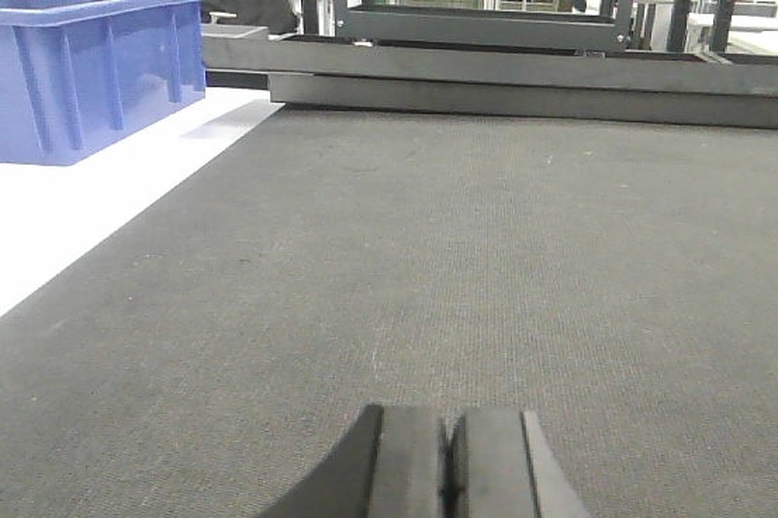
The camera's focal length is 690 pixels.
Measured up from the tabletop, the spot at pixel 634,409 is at 0.000 m.
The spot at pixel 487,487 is 0.142 m above the tabletop.
